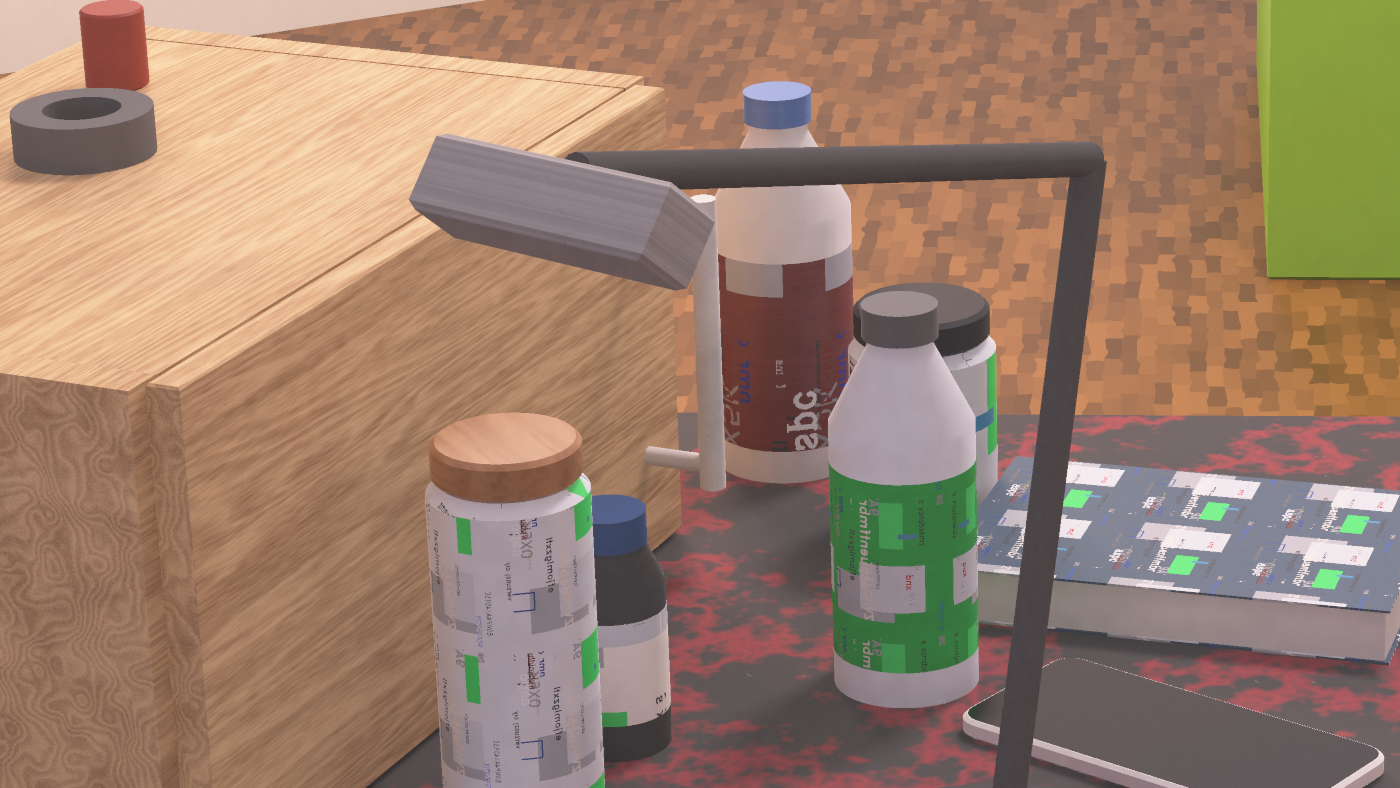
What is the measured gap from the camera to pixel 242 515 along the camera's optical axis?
1.501 m

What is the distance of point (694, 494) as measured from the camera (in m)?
1.882

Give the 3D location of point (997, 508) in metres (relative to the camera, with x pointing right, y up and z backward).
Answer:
(0.126, -0.048, -1.793)

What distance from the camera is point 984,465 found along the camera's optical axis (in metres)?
1.806

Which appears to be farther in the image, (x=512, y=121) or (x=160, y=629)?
(x=512, y=121)

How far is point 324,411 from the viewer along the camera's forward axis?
1544 millimetres

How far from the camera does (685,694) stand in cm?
168.4

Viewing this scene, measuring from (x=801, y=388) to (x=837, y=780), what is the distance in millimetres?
308

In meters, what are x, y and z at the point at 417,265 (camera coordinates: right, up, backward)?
(-0.106, 0.048, -1.595)

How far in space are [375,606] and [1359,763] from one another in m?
0.373

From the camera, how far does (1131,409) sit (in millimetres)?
3744

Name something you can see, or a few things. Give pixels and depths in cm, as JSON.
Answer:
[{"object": "phone", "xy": [1172, 736], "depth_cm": 161.3}]

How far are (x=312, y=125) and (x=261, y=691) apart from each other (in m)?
0.301

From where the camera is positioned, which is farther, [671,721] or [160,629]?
[671,721]

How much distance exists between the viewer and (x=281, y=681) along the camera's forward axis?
1540mm

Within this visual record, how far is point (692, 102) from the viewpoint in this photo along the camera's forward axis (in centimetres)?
467.1

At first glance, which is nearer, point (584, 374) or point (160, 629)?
point (160, 629)

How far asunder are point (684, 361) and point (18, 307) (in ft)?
7.787
